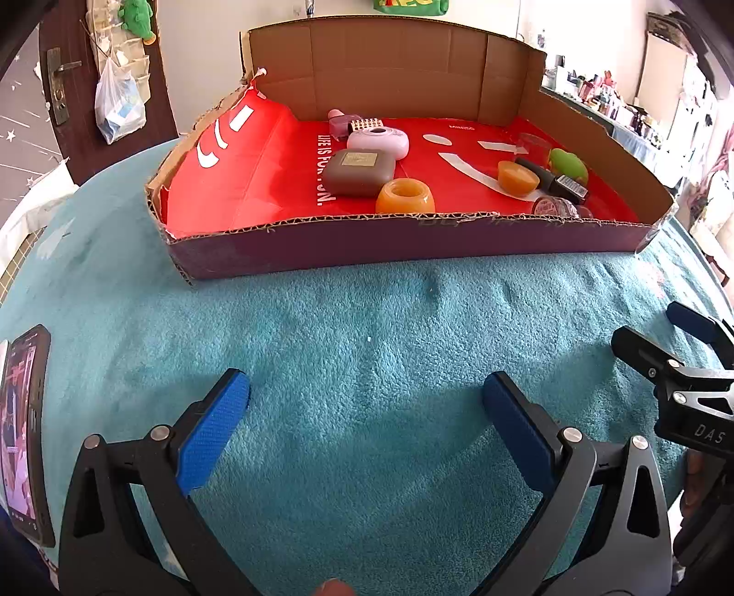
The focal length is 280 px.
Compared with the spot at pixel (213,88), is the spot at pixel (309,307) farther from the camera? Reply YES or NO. NO
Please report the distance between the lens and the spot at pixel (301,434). 9.6 centimetres
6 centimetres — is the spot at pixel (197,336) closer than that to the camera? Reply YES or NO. NO
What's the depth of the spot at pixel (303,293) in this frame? 13.8 centimetres
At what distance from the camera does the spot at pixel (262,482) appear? 8.2 centimetres
